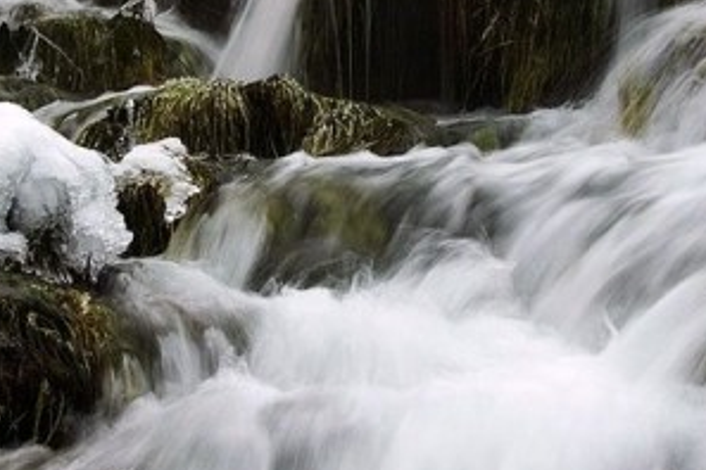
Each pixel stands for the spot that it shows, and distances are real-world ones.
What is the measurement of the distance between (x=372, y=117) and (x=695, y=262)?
2045mm

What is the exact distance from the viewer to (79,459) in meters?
3.57

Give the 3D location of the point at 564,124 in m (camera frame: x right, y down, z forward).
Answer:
(1.03, -0.54, 6.10)

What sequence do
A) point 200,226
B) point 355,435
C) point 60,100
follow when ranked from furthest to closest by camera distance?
point 60,100 > point 200,226 > point 355,435

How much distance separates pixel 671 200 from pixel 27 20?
4.30 meters

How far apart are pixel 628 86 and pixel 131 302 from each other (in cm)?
291

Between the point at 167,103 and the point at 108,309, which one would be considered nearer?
the point at 108,309

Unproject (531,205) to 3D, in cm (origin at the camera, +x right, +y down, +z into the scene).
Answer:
(71, -12, 502)

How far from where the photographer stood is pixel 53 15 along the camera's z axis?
743cm

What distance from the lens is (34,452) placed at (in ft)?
11.8

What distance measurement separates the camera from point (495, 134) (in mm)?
6008

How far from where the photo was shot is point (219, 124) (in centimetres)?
572

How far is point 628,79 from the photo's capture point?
19.8 ft

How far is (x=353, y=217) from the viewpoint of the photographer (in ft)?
16.5

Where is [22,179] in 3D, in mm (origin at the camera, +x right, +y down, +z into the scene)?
(-1126, -190, 4199)

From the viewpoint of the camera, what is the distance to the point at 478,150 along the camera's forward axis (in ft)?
18.9

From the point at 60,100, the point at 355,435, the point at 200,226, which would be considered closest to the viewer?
the point at 355,435

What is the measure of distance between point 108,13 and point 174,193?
3485 millimetres

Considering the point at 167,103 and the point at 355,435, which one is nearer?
the point at 355,435

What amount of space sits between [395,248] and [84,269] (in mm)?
1248

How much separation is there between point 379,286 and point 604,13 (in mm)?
2585

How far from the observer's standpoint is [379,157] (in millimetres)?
5553

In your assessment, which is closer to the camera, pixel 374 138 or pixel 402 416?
pixel 402 416
